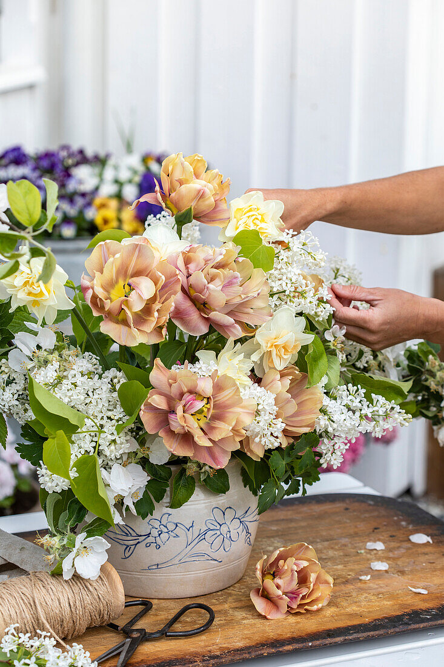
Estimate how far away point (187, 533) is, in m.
1.893
